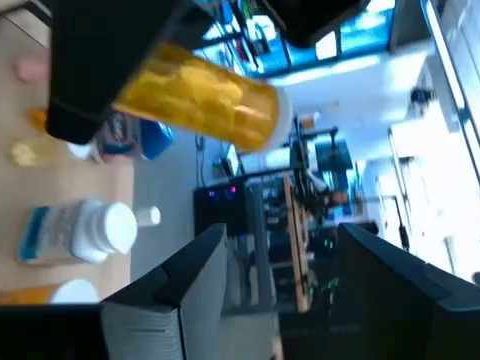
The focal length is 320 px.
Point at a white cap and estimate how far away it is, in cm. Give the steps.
Location: (76, 291)
Opposite edges: (54, 291), (96, 290)
Span in pixels = √((96 − 54)² + (291 − 290)²) = 42 px
True span ≈ 3.0 cm
Distance from the camera = focal length × true span ÷ span in pixels = 320 × 3.0 ÷ 42 = 22.9 cm
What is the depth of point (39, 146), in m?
0.295
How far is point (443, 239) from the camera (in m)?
3.900
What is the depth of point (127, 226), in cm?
26.7
